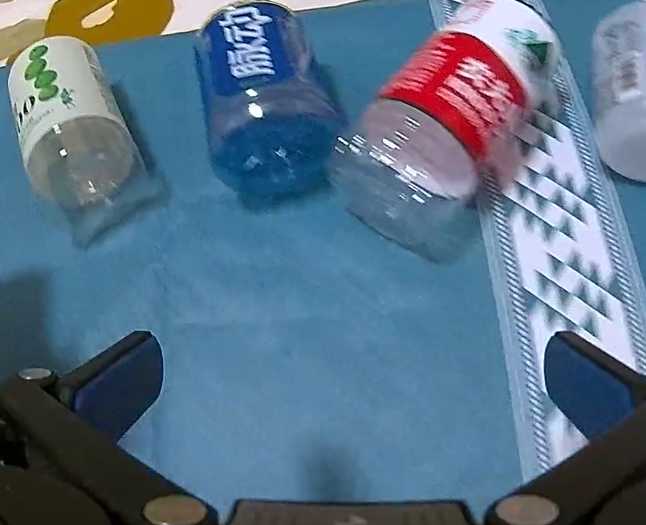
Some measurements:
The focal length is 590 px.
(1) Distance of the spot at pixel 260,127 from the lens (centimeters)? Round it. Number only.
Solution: 26
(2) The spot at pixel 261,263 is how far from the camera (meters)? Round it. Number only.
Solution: 0.29
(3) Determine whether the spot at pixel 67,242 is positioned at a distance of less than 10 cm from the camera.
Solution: No
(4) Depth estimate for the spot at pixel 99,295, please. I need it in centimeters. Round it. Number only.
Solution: 30
